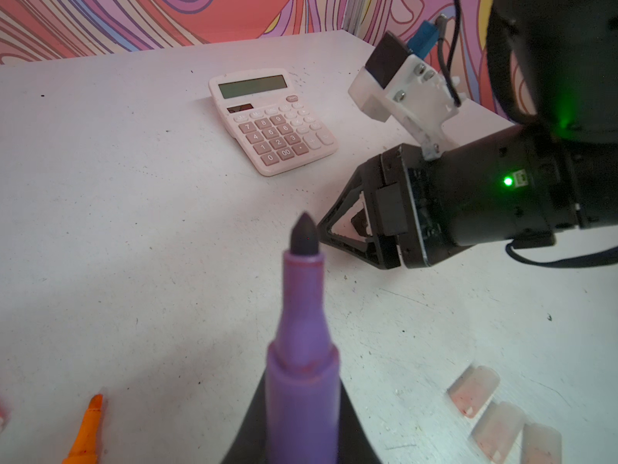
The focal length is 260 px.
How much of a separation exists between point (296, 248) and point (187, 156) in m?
0.282

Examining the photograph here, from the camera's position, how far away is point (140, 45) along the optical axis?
17.30 inches

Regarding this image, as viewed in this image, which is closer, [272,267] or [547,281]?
[272,267]

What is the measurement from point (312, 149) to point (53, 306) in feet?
0.889

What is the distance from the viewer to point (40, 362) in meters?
0.156

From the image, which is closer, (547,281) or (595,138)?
(595,138)

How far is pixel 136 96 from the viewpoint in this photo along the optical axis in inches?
13.19

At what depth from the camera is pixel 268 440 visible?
0.058 m

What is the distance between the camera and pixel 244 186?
27.6 centimetres

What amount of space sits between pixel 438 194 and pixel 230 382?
0.565 ft

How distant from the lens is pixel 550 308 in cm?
26.0

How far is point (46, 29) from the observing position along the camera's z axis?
1.170ft

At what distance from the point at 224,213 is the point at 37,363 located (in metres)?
0.158

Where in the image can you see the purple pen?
(302, 341)

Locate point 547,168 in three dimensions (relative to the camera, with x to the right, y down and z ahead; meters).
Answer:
(0.110, -0.028, 0.124)

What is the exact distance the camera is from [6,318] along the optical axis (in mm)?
165

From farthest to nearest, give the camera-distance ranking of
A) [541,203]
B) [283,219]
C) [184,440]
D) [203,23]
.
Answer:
[203,23]
[283,219]
[184,440]
[541,203]

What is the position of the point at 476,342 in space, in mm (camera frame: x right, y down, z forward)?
(139, 86, 224)
